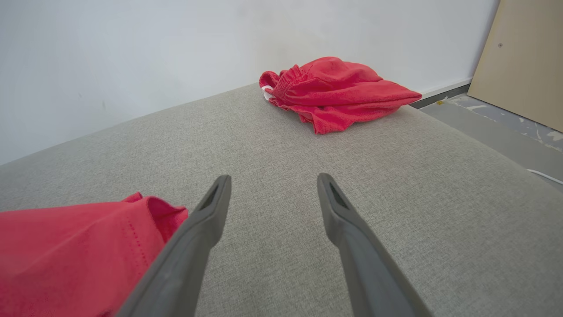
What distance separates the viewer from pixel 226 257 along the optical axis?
0.510 feet

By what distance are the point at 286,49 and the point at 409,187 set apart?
543 mm

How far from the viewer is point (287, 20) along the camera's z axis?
545mm

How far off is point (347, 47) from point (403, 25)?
0.660ft

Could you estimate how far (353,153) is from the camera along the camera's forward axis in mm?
218

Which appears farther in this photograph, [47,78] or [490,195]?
[47,78]

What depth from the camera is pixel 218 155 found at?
0.24m

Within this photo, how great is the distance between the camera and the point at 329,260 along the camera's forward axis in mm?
146

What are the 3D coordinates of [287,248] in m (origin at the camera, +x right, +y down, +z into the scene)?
(0.005, 0.053, 0.155)

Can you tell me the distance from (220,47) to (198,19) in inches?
2.86

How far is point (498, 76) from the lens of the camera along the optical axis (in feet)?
2.47

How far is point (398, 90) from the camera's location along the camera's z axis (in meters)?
0.26

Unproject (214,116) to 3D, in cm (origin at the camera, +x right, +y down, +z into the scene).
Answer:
(-9.9, -8.6, 31.7)

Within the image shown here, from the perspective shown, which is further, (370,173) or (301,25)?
(301,25)

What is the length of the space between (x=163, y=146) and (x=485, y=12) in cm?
112.4

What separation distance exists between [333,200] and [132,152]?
27.9 centimetres

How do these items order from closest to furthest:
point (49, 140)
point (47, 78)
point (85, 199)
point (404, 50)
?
point (85, 199) < point (47, 78) < point (49, 140) < point (404, 50)

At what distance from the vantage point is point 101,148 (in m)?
0.30

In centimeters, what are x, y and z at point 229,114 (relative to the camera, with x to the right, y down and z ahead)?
(-7.6, -8.9, 31.6)

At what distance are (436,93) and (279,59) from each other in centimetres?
67.5

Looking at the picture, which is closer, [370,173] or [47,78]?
[370,173]

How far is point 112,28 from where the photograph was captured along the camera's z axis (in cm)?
44.3

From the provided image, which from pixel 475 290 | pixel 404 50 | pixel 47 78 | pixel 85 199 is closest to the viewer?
pixel 475 290
